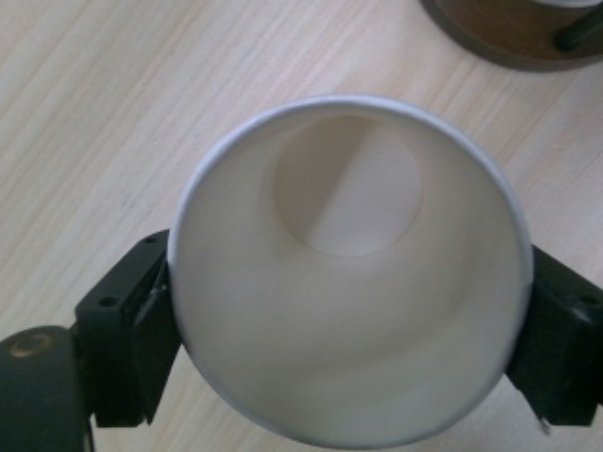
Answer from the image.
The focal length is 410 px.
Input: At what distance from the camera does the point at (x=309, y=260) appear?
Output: 13.0cm
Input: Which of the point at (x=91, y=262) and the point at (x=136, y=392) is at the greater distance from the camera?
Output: the point at (x=91, y=262)
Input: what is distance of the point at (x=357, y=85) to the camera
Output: 15.9cm
